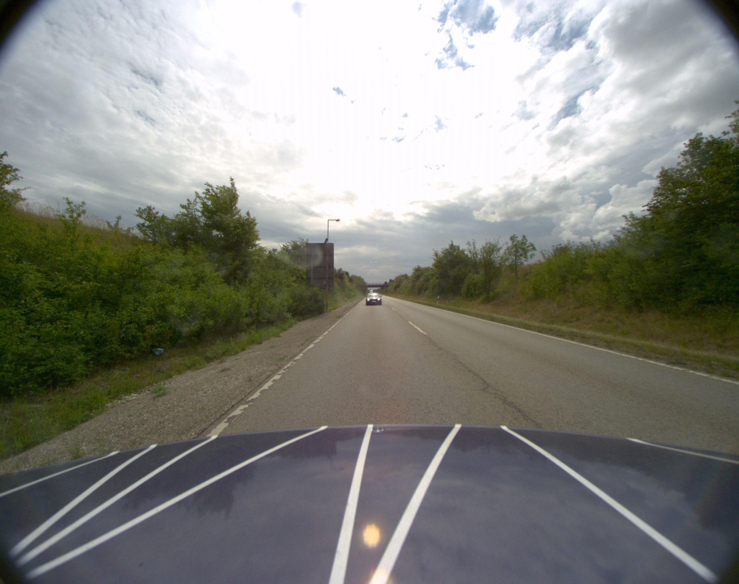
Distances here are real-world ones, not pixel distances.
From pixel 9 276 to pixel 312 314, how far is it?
50.3 feet

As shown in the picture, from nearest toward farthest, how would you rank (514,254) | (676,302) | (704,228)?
1. (704,228)
2. (676,302)
3. (514,254)

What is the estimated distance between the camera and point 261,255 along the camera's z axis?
18945 millimetres

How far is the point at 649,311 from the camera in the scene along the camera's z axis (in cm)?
956

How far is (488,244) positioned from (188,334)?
22.6m

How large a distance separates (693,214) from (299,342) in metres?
14.2

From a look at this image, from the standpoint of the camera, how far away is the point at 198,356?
766 centimetres

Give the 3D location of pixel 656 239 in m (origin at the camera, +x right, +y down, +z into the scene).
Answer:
(10.44, -2.00, 9.49)

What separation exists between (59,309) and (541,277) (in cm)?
2209

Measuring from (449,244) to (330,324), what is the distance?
26848 mm

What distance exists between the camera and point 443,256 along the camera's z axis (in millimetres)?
35792

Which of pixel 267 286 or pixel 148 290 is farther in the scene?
pixel 267 286

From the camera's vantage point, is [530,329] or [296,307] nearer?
[530,329]

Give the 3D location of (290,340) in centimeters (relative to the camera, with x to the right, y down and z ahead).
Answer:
(-306, 176, 993)

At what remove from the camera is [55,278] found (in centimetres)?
605

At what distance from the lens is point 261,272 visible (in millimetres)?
19275

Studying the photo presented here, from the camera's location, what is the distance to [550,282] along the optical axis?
54.0ft

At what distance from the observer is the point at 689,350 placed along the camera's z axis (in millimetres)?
7205

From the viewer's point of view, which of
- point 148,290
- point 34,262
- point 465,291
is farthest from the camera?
point 465,291

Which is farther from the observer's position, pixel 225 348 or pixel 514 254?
pixel 514 254

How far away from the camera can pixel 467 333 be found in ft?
32.3

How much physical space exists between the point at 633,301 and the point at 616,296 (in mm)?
591

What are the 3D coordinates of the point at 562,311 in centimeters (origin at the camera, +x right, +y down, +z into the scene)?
(990, 84, 1343)
